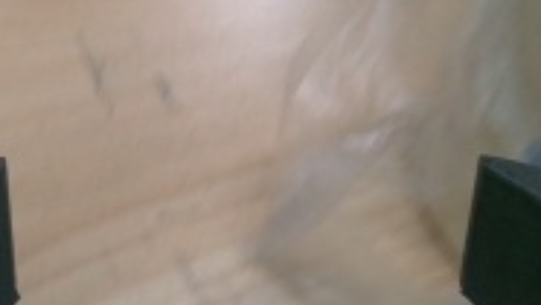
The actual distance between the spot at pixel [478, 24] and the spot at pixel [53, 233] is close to 12.6 centimeters.
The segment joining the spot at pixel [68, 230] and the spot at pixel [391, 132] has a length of 9.9 centimeters.
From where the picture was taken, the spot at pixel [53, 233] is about 17.8 centimeters away.
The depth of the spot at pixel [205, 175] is 20.2 centimeters.
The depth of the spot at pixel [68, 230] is 18.0 centimeters.
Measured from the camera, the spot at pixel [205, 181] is 20.0 centimeters away.
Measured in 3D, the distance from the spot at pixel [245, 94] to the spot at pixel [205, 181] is 4.2 centimeters.
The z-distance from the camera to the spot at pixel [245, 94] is 22.7 centimeters.
